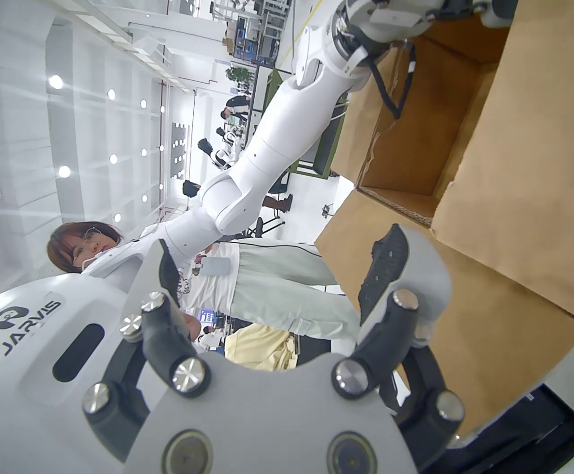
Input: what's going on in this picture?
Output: a gripper camera looks out sideways over a bright indoor workspace, with a white robot, an open cardboard box and a person in glasses standing nearby.
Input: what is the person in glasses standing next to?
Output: a white robot
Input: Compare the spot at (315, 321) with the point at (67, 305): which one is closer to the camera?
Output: point at (67, 305)
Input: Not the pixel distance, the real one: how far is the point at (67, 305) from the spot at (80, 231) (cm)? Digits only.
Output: 55.3
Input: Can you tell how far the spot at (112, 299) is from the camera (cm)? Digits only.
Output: 28.0
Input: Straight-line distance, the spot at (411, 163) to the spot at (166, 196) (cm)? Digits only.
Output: 689.8
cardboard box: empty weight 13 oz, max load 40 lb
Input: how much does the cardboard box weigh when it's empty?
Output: the cardboard box weighs 13 oz when empty.
